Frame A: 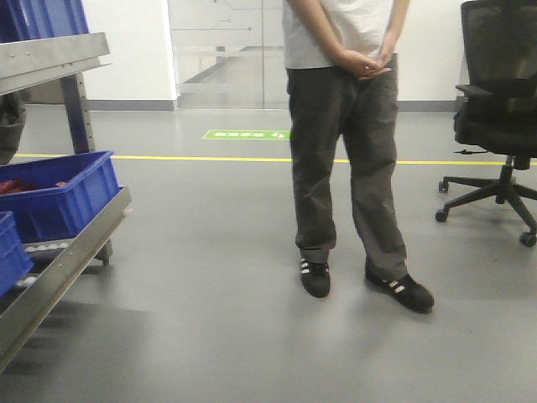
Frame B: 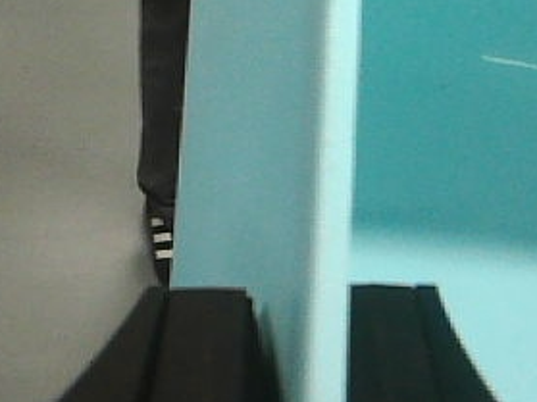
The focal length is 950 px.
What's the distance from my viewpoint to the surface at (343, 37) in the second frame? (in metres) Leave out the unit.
0.116

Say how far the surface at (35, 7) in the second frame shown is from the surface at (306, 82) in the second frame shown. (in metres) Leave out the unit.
1.957

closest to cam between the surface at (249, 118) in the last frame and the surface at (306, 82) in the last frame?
surface at (306, 82) in the last frame

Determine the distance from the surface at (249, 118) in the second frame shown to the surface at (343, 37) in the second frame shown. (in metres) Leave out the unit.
0.046

